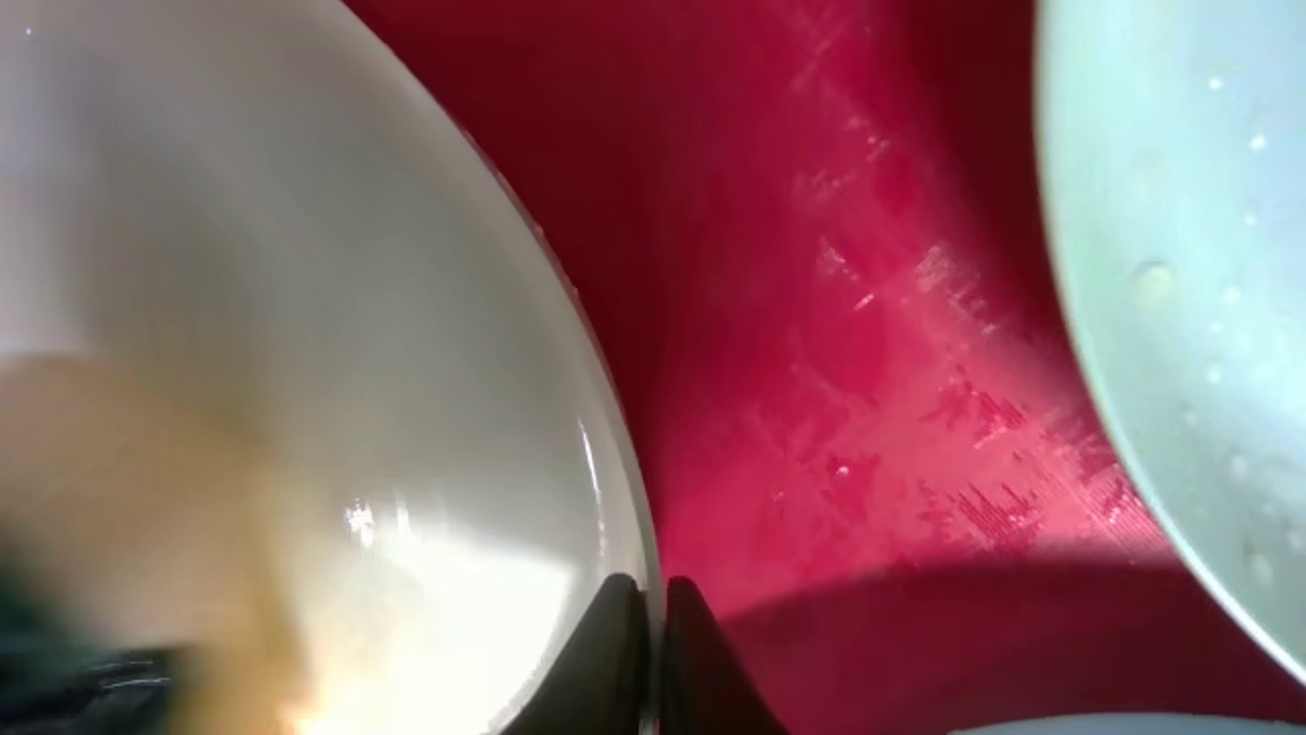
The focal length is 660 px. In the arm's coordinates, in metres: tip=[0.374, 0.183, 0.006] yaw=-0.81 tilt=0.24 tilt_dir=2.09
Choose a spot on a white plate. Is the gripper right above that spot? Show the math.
White plate: pixel (270, 243)
Where the gripper would land: (663, 557)
Offset right in the image ≈ -0.061 m
Offset up in the image ≈ 0.048 m
Image right, in the arm's axes = (cos(yaw), sin(yaw)) = (cos(-0.81), sin(-0.81)) = (0.689, -0.724)
Image up, in the arm's axes = (-sin(yaw), cos(yaw)) = (0.724, 0.689)
Move = offset right × image right + offset up × image up = -0.061 × (0.689, -0.724) + 0.048 × (0.724, 0.689) = (-0.007, 0.077) m
New position = tip + move = (0.374, 0.183) + (-0.007, 0.077) = (0.367, 0.260) m
Length of the move = √((-0.007)² + 0.077²) = 0.077 m
Lined up (within 0.02 m)? 0.077 ≥ 0.02, so no
